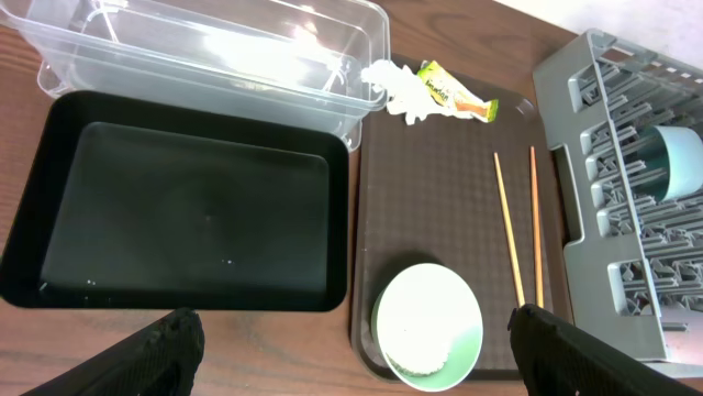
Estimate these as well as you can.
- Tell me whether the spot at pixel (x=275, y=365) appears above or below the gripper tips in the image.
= below
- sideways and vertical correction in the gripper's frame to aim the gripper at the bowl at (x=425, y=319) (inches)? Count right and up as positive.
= (3, -8)
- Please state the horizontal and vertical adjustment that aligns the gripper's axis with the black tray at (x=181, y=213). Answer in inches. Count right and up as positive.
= (-7, -4)
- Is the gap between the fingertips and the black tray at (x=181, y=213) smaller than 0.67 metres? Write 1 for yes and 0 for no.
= 1
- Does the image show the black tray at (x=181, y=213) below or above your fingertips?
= above
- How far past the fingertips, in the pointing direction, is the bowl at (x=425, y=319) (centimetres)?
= 22
